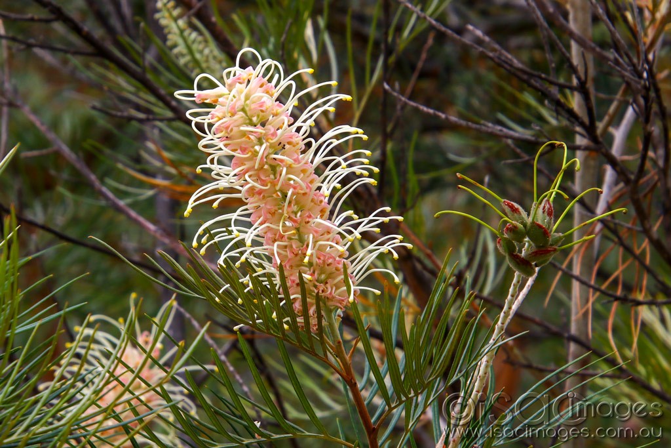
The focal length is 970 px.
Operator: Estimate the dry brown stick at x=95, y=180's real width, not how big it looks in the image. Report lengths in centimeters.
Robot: About 0.8 cm, judging by the image.
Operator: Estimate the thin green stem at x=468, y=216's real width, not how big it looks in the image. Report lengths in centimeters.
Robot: About 0.1 cm, judging by the image.
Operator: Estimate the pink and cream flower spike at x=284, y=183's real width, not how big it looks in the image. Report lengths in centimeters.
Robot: About 9.6 cm, judging by the image.
